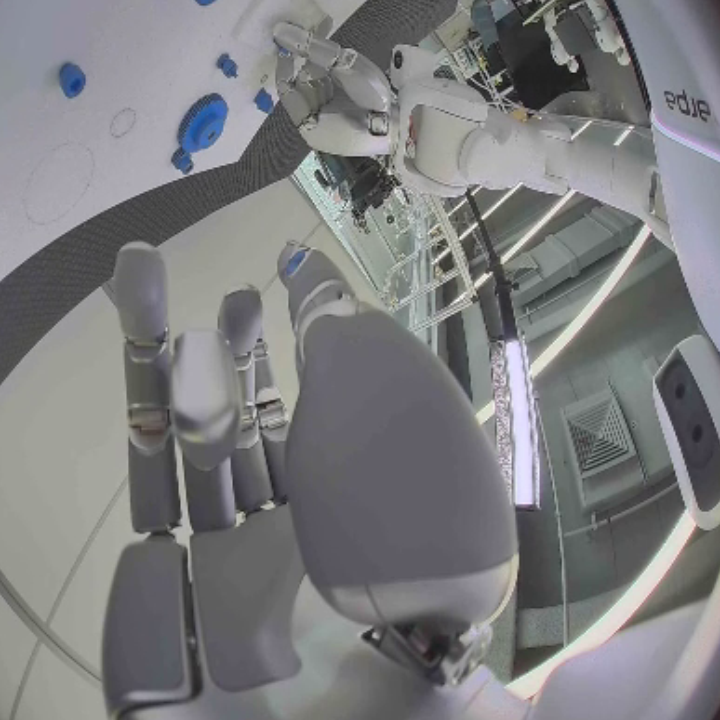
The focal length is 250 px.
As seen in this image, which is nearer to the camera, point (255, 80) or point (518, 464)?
point (255, 80)

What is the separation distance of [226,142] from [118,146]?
0.185 metres

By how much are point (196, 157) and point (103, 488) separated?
3.927 ft

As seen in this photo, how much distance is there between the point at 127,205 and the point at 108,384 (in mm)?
1010

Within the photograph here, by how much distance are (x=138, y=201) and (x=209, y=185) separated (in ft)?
0.537

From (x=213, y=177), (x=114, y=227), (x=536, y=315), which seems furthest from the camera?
(x=536, y=315)

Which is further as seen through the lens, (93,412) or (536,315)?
(536,315)

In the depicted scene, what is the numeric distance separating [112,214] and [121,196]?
0.076 ft

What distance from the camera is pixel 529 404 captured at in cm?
59.1

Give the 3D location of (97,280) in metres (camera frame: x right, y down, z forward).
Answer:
(-0.344, -0.086, 0.208)

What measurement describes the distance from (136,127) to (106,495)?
4.080 ft

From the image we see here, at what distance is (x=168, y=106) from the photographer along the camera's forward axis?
0.129 meters

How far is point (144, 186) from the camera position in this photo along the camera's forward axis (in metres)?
0.181

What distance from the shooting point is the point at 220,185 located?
366 millimetres

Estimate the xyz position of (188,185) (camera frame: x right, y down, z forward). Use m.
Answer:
(-0.239, -0.205, 0.271)

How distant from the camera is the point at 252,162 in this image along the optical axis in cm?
40.0

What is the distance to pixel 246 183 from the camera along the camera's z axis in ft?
1.558

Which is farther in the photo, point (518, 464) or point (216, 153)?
point (518, 464)

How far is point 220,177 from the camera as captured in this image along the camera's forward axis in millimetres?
340

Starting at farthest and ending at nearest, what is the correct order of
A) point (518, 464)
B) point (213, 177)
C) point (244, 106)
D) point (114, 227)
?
point (518, 464) → point (213, 177) → point (244, 106) → point (114, 227)

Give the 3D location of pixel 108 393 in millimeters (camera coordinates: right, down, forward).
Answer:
(-1068, 126, 726)

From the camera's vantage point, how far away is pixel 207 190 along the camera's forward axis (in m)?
0.337

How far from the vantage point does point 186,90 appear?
133mm
